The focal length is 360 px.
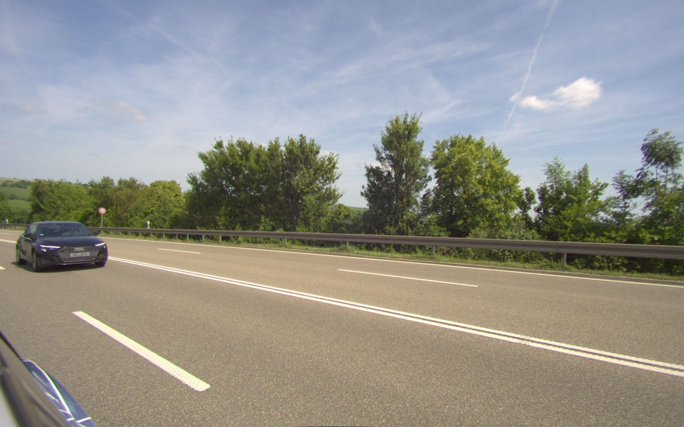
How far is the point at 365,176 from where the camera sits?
58.7 ft

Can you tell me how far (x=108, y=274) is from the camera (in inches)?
389

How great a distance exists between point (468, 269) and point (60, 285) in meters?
10.6

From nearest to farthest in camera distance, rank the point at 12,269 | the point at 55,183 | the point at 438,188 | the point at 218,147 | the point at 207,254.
the point at 12,269
the point at 207,254
the point at 438,188
the point at 218,147
the point at 55,183

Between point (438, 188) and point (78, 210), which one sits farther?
point (78, 210)

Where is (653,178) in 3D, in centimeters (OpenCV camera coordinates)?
(988, -102, 1110)

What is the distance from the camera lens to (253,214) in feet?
92.2

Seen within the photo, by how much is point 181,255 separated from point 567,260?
15.1 meters

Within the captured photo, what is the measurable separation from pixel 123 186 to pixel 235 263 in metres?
37.8

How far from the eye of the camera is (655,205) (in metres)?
10.7

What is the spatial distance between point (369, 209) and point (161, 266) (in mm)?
10011

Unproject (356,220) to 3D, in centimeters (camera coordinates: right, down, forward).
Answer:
(99, 39, 1760)

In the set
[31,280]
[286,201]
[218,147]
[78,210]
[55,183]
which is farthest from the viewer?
[55,183]

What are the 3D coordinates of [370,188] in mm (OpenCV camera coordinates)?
(1741, -1209, 18352)

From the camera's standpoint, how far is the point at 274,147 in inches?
931

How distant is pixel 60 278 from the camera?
9069 mm

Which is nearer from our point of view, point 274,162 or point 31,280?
point 31,280

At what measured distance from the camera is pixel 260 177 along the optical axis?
85.1 feet

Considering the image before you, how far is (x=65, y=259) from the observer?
1138 centimetres

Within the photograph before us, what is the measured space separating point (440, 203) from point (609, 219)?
256 inches

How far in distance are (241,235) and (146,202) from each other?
24.9m

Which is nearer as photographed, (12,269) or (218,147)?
(12,269)

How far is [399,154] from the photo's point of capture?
17534 millimetres
